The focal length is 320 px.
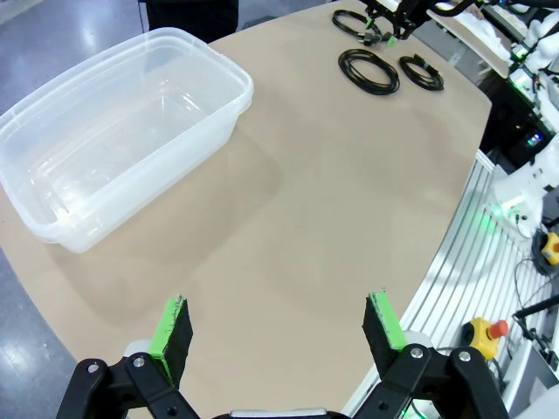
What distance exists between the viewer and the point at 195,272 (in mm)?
383

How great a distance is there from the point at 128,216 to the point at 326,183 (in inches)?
11.75

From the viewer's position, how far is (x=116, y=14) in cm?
185.6

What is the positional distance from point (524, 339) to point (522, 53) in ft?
6.121

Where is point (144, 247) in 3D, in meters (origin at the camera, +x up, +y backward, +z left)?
(-0.042, -0.380, 0.172)

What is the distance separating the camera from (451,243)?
2.314 feet

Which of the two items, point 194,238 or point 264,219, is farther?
point 264,219

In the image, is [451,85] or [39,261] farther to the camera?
[451,85]

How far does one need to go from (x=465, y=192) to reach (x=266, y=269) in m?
0.697

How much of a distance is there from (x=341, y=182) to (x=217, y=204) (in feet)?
0.669

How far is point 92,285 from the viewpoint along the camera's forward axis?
340 mm

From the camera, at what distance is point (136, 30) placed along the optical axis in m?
1.799

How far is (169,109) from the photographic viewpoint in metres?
0.475

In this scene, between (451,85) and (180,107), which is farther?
(451,85)

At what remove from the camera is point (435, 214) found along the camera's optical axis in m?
0.533

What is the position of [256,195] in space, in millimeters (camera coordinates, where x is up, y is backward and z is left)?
(27, -454, 32)

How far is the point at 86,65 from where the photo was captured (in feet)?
1.193
